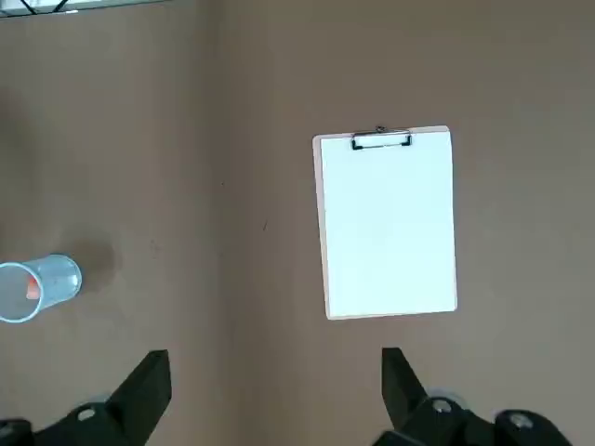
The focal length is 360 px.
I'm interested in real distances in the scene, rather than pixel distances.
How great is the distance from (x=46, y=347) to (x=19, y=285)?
5.66 inches

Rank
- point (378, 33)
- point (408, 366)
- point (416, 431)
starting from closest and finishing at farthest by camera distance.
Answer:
point (416, 431) → point (408, 366) → point (378, 33)

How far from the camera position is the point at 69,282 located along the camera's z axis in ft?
1.91

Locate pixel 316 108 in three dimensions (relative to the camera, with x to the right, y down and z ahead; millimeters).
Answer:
(29, -190, 587)

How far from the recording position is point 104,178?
60.3cm

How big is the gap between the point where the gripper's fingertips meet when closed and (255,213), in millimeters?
457

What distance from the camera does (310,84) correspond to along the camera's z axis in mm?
584

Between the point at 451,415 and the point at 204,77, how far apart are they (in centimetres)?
60.5

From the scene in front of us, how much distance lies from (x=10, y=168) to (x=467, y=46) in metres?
0.78

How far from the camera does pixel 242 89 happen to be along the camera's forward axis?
58.7 cm

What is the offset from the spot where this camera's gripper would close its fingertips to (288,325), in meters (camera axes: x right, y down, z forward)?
(-0.009, 0.119, 0.461)

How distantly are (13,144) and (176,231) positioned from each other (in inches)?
12.24

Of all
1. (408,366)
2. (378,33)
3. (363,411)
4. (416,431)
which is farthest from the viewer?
(363,411)

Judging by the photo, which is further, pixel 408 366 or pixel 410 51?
pixel 410 51

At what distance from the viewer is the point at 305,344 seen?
618 millimetres

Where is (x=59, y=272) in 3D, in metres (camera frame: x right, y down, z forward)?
(-0.379, 0.076, 0.566)

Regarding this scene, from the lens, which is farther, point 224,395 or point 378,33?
point 224,395

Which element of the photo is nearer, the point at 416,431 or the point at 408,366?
the point at 416,431

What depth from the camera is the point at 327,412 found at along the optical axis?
626 mm

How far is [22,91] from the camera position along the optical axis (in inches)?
23.41

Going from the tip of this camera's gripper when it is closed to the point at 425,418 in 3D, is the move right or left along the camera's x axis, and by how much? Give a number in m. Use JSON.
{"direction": "right", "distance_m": 0.041}

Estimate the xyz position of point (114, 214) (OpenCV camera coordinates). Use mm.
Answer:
(-312, -18, 608)

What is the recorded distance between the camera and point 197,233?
0.61 m

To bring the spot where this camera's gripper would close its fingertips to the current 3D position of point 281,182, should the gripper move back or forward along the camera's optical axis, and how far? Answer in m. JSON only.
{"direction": "forward", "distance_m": 0.442}

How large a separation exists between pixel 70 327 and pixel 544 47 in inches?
36.21

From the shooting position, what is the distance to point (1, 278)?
533mm

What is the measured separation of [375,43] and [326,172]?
221mm
